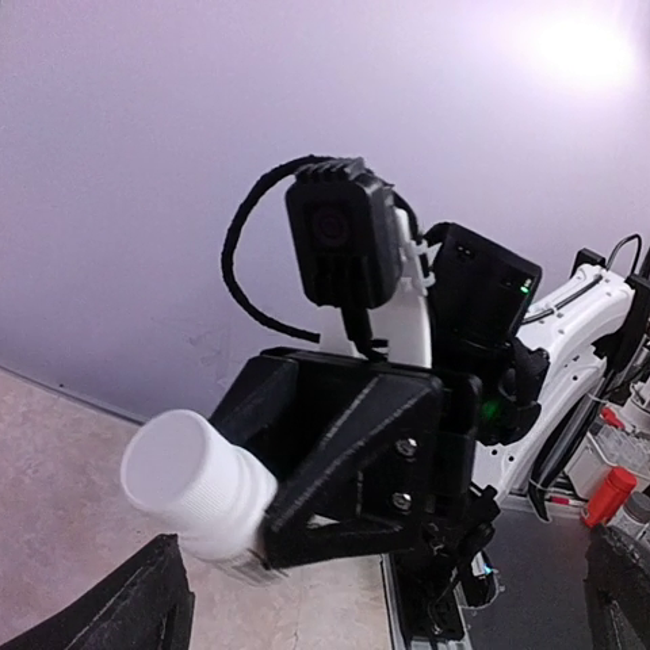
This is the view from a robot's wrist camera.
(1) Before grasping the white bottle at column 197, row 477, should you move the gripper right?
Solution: no
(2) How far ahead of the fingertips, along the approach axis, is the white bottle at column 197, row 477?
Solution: 0.007 metres
